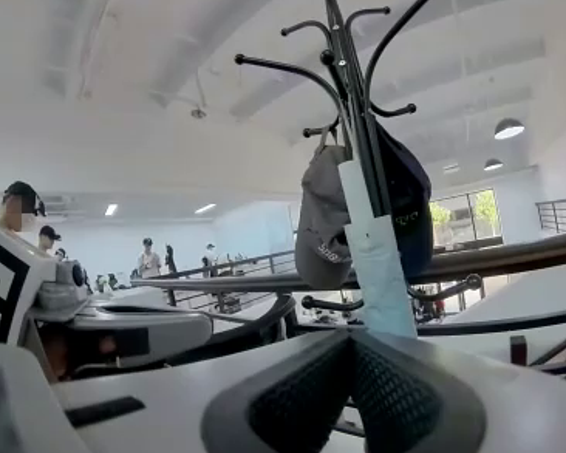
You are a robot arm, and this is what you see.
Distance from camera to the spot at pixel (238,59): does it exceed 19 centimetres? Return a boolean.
true
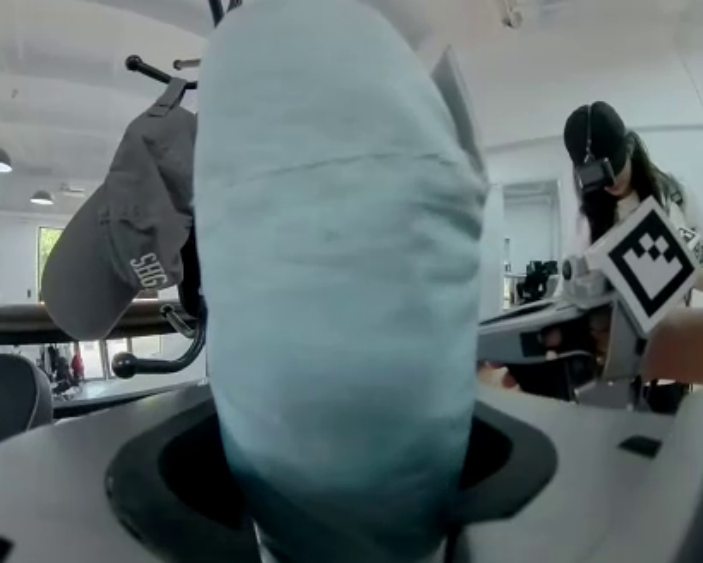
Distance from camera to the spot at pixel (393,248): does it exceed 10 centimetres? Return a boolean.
false
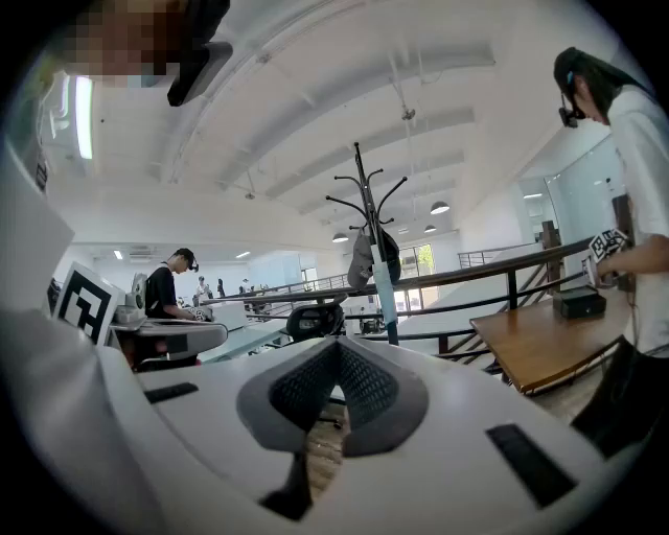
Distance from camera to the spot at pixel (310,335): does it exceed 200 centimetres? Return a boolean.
false
